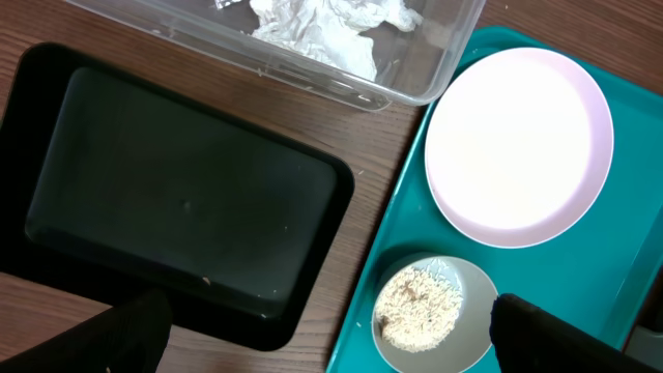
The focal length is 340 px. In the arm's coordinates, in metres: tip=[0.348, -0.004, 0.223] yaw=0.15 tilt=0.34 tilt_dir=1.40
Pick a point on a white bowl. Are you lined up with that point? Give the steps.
White bowl: pixel (521, 138)
Spot straight below the gripper: (304, 191)
Offset right in the image ≈ 0.212 m
Offset up in the image ≈ 0.054 m
Image right, in the arm's axes = (cos(yaw), sin(yaw)) = (cos(0.15), sin(0.15)) = (0.989, 0.149)
Image up, in the arm's axes = (-sin(yaw), cos(yaw)) = (-0.149, 0.989)
Move = offset right · image right + offset up · image up = 0.212 · (0.989, 0.149) + 0.054 · (-0.149, 0.989) = (0.202, 0.085) m
Target = tip + move = (0.348, -0.004) + (0.202, 0.085) = (0.550, 0.081) m
Length of the move = √(0.202² + 0.085²) = 0.219 m
Lined up (within 0.02 m)? 0.219 ≥ 0.02, so no
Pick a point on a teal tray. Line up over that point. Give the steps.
Teal tray: pixel (583, 275)
Spot straight below the gripper: (304, 191)
Offset right in the image ≈ 0.304 m
Offset up in the image ≈ -0.092 m
Image right, in the arm's axes = (cos(yaw), sin(yaw)) = (cos(0.15), sin(0.15)) = (0.989, 0.149)
Image up, in the arm's axes = (-sin(yaw), cos(yaw)) = (-0.149, 0.989)
Move = offset right · image right + offset up · image up = 0.304 · (0.989, 0.149) + (-0.092) · (-0.149, 0.989) = (0.314, -0.046) m
Target = tip + move = (0.348, -0.004) + (0.314, -0.046) = (0.662, -0.050) m
Length of the move = √(0.314² + (-0.046)²) = 0.317 m
Lined up to begin with (within 0.02 m)? 0.317 ≥ 0.02, so no
